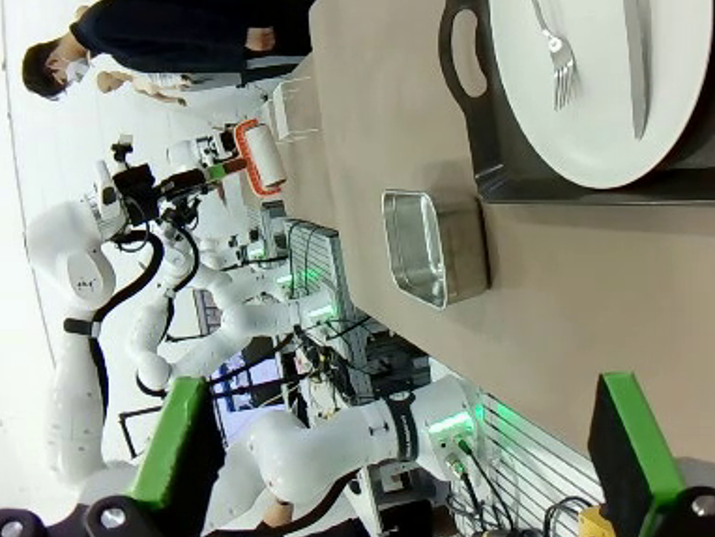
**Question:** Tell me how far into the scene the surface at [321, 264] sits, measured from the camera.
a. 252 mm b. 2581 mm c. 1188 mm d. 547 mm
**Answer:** b

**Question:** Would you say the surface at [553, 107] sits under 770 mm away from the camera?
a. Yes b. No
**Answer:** a

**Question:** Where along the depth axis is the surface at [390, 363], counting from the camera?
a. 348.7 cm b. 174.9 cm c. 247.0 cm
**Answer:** c

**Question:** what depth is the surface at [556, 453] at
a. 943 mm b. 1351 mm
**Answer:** a

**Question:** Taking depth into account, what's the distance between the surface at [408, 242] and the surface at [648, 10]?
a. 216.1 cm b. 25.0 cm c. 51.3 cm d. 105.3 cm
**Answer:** c

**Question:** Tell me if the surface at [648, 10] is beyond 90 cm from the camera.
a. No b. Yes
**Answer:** a

